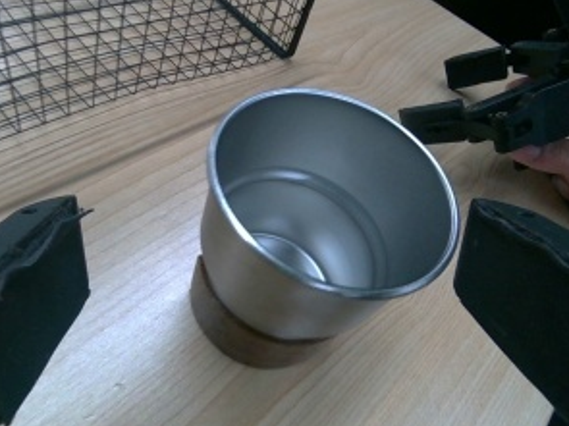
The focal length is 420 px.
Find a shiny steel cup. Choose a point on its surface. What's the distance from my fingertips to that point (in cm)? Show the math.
Where the fingertips would meet: pixel (263, 203), depth ≈ 10.8 cm
Shiny steel cup: pixel (328, 232), depth ≈ 18.5 cm
Ahead = object depth − fingertip depth = 18.5 − 10.8 = 7.7 cm
Right of the fingertips ≈ 3.2 cm
Down from the fingertips ≈ 0.9 cm
Distance = √(ahead² + right² + down²) = √(7.7² + 3.2² + 0.9²) = 8.4 cm
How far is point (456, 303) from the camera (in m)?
0.212
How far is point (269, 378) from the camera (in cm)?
17.0
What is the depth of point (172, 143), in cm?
23.2
